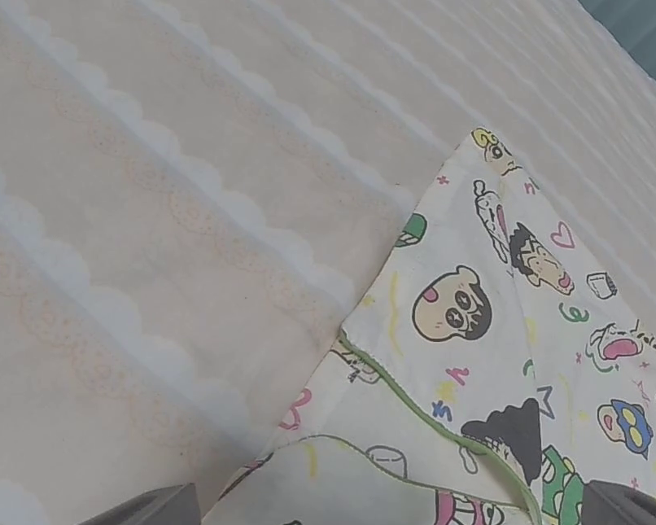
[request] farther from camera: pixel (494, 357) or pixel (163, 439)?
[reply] pixel (494, 357)
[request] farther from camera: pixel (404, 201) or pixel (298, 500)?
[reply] pixel (404, 201)
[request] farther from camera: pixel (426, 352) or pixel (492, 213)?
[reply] pixel (492, 213)
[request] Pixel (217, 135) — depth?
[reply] 218 mm
